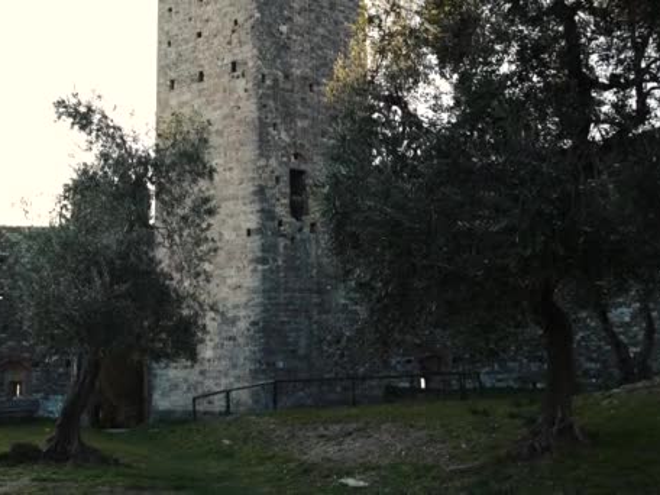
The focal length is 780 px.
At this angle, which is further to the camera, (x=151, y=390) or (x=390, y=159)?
(x=151, y=390)

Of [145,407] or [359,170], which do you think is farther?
[145,407]

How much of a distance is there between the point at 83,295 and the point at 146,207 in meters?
2.28

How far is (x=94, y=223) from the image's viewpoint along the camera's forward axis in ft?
44.1

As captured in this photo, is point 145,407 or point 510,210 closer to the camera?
point 510,210

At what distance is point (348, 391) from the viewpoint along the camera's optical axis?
20.4 meters

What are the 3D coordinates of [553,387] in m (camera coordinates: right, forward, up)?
(2.99, 10.69, -1.87)

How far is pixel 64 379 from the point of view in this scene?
2285 centimetres

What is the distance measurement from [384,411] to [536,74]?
312 inches

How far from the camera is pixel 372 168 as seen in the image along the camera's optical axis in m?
10.5

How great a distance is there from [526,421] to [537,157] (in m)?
5.37

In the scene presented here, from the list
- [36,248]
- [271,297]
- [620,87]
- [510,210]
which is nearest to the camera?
[510,210]

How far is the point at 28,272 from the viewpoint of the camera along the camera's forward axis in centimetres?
1397

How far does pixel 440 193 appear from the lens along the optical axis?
367 inches

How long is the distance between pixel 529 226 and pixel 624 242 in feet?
3.72

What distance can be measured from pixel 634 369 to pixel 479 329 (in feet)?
27.8

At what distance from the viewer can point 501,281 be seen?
9.47m

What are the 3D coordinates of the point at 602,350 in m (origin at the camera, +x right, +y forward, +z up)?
(7.10, 20.88, -2.70)

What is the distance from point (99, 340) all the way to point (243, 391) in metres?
6.86

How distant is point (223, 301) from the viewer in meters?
19.8

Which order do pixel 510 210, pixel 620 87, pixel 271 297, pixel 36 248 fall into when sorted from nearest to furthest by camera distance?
1. pixel 510 210
2. pixel 620 87
3. pixel 36 248
4. pixel 271 297

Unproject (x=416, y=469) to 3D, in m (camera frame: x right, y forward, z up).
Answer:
(1.19, 10.97, -3.09)

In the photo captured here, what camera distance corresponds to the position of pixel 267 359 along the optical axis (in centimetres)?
1937
